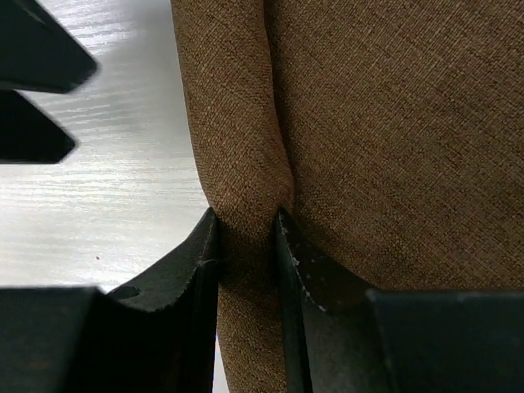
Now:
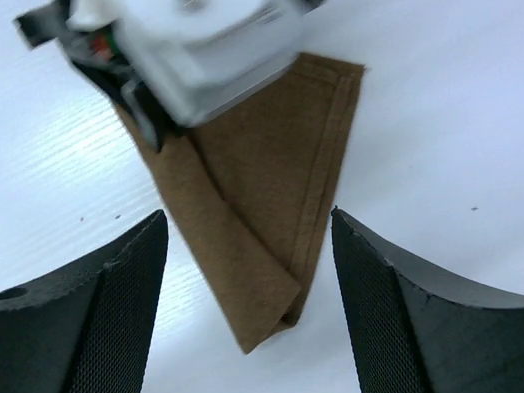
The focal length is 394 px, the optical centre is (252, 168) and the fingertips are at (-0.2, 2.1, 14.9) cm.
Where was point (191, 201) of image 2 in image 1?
[237, 340]
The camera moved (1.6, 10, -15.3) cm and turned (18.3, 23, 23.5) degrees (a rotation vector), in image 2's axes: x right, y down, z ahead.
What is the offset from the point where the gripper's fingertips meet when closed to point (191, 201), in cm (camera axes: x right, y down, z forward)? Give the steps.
Same point in image 1: (237, 340)
Lens distortion: small
Corrected for the turn = (237, 340) rotated by (-18.3, -23, -23.5) degrees = (175, 565)
Parallax in y = 565 − 201 = 364 px
Pixels from centre = 565 − 168 = 397 px
Depth = (focal length × move down − pixels from centre × move ahead) ÷ parallax = (394 × 10 − 397 × (-15.3)) ÷ 364 = (3940 − (-6074.1)) ÷ 364 = 10014.1 ÷ 364 = 27.5 cm
Right of the camera = (x − centre x) × depth ÷ focal length = (191 − 252) × 27.5 ÷ 394 = -4.3 cm
Down from the camera = (y − centre y) × depth ÷ focal length = (201 − 168) × 27.5 ÷ 394 = 2.3 cm
Offset = (right, down, depth) − fingertips = (-4.3, 2.3, 27.5) − (-0.2, 2.1, 14.9) = (-4.1, 0.2, 12.6) cm
Between the fingers? no
